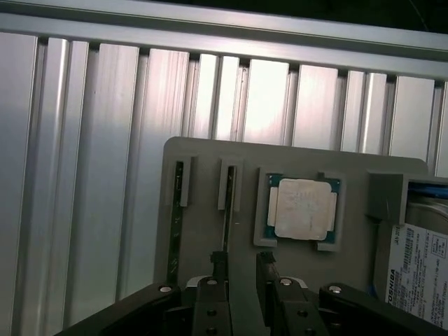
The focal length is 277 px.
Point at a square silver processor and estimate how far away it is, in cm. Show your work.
Pixel: (302, 207)
Edge pixels: (272, 207), (335, 213)
Apparent span = √((335 - 272)² + (213 - 207)²) = 63 px
True span ≈ 4.6 cm
Distance from the camera = focal length × true span / apparent span = 277 × 4.6 / 63 = 20.2 cm
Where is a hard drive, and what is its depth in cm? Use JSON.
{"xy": [421, 269], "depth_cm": 15.9}
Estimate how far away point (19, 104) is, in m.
0.213
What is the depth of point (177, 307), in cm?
9.9
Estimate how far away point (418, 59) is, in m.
0.221
